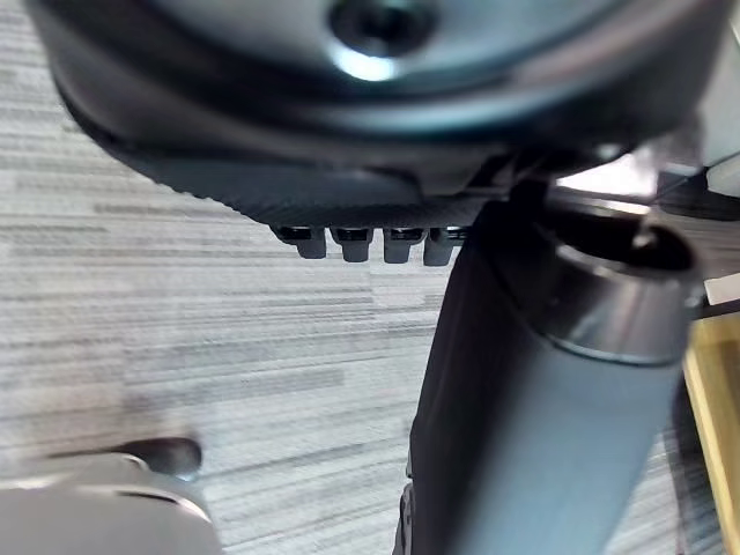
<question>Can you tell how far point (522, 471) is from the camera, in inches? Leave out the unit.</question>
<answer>1.8</answer>
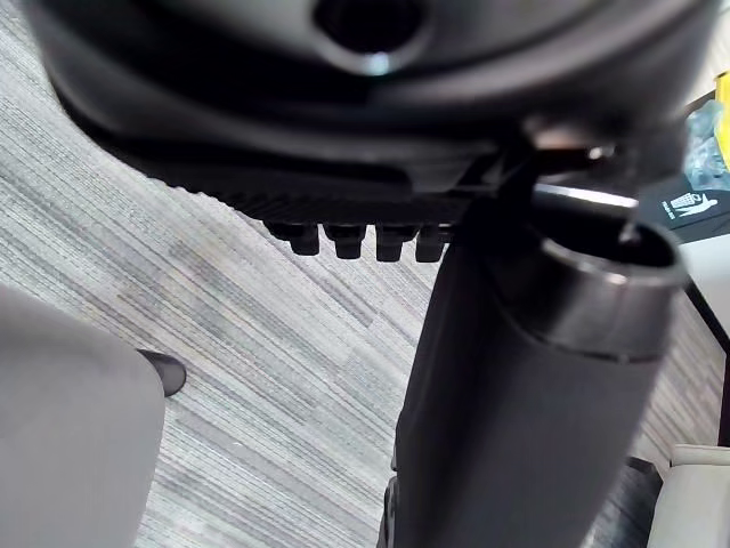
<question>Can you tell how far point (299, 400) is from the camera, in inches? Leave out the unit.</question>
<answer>23.6</answer>
